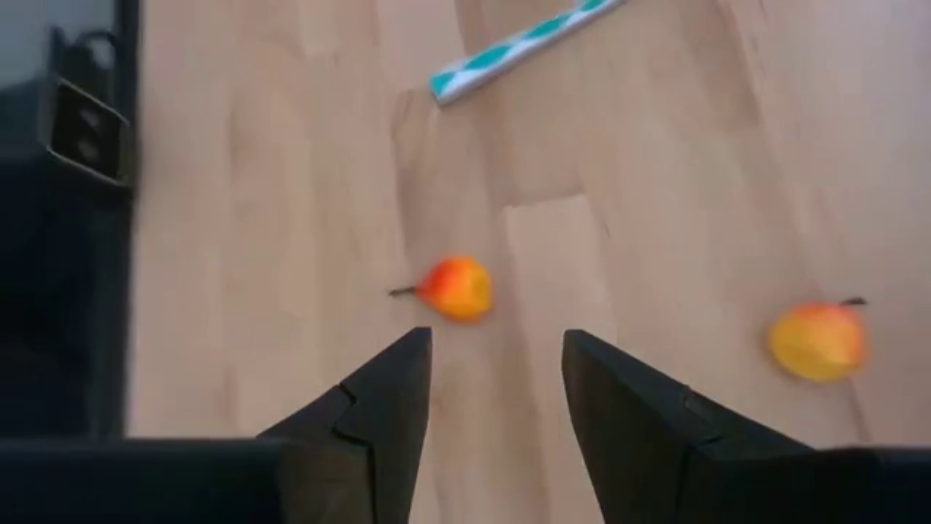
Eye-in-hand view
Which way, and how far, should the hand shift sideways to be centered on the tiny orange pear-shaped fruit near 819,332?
The side-to-side move that centers the gripper on the tiny orange pear-shaped fruit near 819,332 is 13.1 cm right.
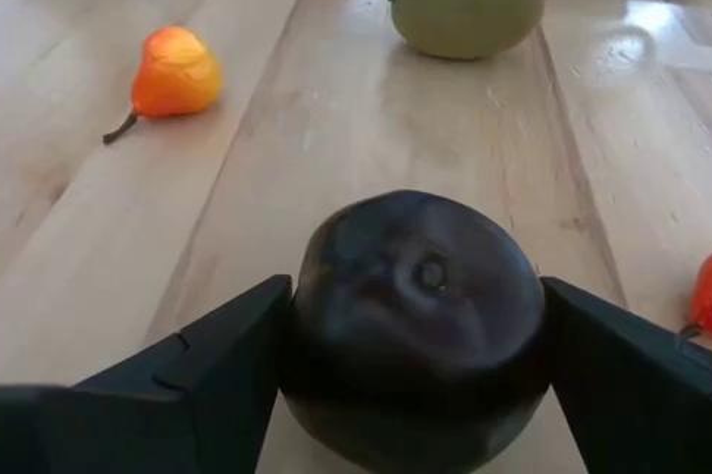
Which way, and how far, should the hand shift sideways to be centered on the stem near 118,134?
The side-to-side move that centers the gripper on the stem near 118,134 is 10.7 cm left.
